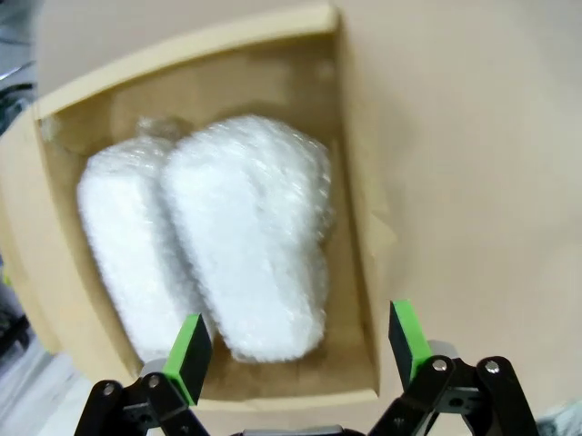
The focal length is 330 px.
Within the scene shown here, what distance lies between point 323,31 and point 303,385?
21.8 centimetres

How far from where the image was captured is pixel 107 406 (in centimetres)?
8.0

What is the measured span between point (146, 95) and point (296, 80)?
0.381 feet

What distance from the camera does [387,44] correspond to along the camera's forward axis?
20.5cm

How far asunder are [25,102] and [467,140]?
1.570 meters

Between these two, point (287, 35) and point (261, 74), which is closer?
point (287, 35)

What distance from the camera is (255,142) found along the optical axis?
156 millimetres

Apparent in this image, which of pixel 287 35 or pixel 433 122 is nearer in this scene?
pixel 287 35

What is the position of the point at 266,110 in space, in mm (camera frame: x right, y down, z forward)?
(-19, -81, 226)

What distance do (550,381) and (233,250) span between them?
44.3 centimetres

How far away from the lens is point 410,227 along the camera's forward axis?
0.250 m

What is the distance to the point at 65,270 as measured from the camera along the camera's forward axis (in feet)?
0.631

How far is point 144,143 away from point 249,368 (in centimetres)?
18.0

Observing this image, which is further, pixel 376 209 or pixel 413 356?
pixel 376 209

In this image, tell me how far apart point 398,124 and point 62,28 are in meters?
0.312

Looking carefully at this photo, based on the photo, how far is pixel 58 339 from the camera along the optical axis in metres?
0.266

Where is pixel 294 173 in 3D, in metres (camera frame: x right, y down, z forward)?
(0.000, -0.024, 0.163)

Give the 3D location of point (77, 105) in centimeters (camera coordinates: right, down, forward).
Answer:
(-14.7, -8.0, 18.2)

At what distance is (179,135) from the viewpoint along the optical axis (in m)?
0.235

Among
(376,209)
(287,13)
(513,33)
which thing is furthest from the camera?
(513,33)

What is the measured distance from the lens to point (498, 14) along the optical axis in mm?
184

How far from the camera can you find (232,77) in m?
0.219

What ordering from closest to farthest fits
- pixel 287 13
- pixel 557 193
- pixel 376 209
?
pixel 287 13 < pixel 376 209 < pixel 557 193
